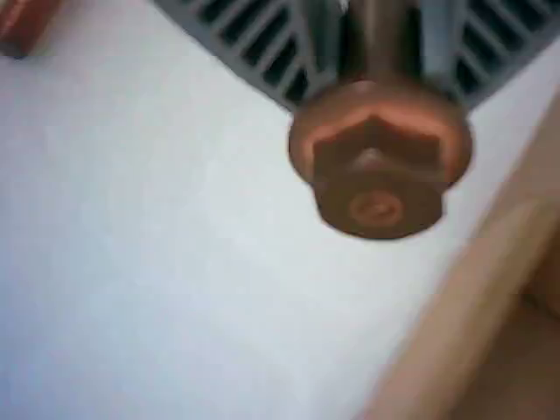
Say the depth of the spot at [466, 389].
Depth: 9 inches.
Would you say the spot at [553, 99] lies more than 20 inches from where the camera is? Write 1 for yes and 0 for no.
0
The spot at [555, 66] is how far from the spot at [486, 367]?
They're about 6 inches apart.
does the spot at [486, 367] sit closer to the lens than the spot at [555, 66] does
Write 1 for yes and 0 for no.
0
How much further from the lens than the spot at [553, 61] is the spot at [411, 374]?
The gap is 2 inches.
